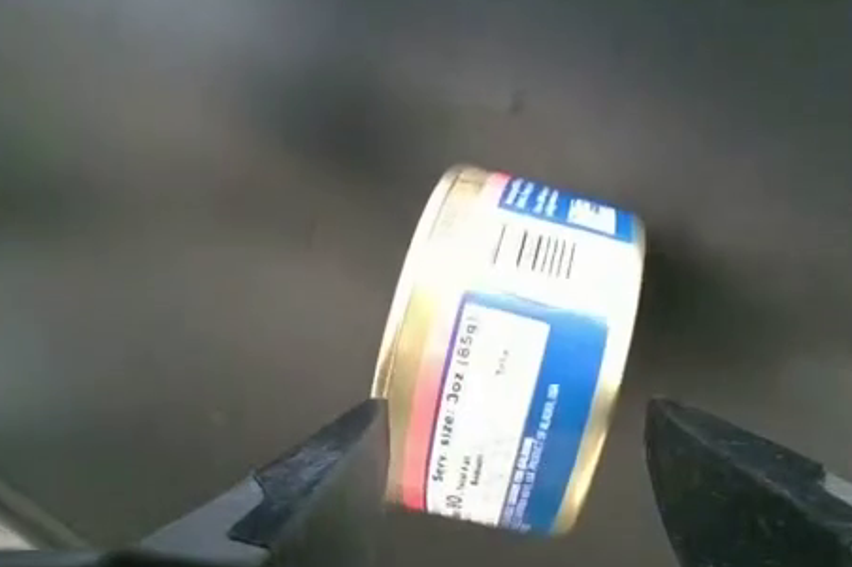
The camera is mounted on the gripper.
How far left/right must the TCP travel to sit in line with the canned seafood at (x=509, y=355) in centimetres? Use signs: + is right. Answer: -0.2
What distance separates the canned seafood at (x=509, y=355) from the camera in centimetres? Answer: 11.3
